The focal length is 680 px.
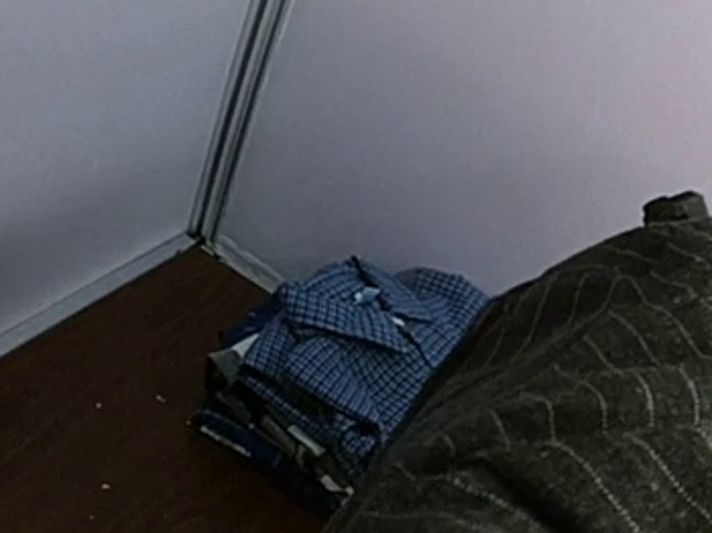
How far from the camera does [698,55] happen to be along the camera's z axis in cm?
55.2

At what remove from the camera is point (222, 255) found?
84.4 cm

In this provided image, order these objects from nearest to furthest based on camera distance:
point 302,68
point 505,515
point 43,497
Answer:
point 505,515 → point 43,497 → point 302,68

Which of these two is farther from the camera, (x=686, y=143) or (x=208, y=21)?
(x=208, y=21)

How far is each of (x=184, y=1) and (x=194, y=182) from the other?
246 mm

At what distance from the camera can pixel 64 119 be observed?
0.54 meters

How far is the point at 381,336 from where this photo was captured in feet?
1.99

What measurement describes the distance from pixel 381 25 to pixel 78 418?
1.584 feet

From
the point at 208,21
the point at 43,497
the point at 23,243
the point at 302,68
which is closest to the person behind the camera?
the point at 43,497

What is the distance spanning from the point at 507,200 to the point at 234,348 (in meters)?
0.31

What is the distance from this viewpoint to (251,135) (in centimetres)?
80.0

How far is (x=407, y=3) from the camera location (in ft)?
2.15

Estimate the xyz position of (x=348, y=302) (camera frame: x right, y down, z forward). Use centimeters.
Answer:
(-0.7, 3.3, 62.8)

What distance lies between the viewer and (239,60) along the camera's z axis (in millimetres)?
740

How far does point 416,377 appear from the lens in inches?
24.08

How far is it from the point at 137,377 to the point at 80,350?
0.204 ft

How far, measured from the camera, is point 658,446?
0.339 ft

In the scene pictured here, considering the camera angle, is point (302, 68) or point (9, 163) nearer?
point (9, 163)

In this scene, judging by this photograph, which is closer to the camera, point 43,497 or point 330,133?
point 43,497

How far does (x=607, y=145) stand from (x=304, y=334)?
338mm

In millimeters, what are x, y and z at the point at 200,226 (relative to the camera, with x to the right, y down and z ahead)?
(-197, -49, 852)

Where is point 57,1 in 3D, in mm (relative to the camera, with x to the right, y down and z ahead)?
(-232, -201, 467)

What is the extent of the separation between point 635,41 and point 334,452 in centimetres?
45.1
